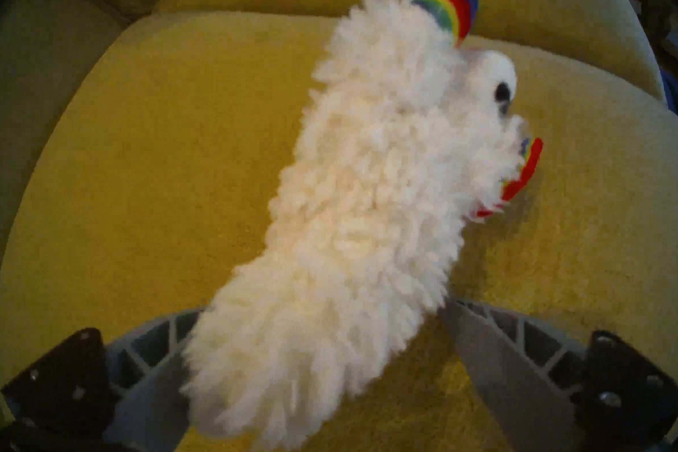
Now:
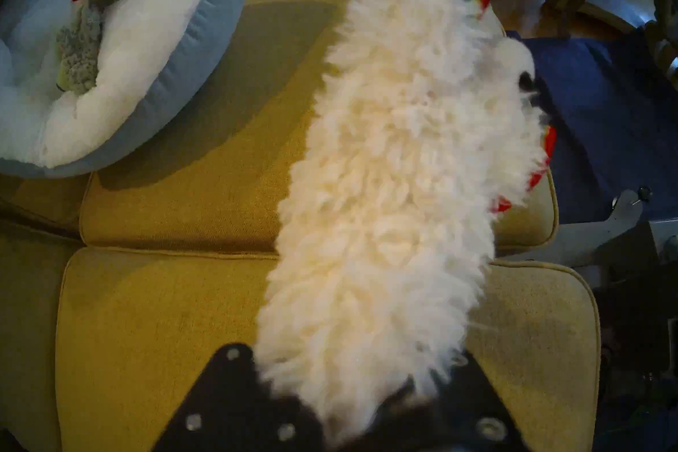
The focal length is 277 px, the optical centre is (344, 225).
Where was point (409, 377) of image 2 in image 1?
moved
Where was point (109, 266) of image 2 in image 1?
[182, 14]
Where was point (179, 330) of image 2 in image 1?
[255, 44]
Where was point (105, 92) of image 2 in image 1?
out of view
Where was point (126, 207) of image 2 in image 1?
out of view
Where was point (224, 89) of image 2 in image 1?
out of view
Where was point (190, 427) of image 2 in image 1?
on the gripper
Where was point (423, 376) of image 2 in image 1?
moved
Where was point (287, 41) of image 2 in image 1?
out of view
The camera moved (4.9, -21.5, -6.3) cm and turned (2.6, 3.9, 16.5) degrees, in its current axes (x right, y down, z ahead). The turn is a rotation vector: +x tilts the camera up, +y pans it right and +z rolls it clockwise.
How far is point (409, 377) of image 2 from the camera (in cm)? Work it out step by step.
In image 1: it moved, so can't triangulate
Depth by eye ≈ 6.3 cm
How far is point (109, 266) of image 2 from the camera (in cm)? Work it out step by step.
In image 1: (182, 14)
Lens distortion: too large to triangulate
Depth by eye ≈ 32.0 cm
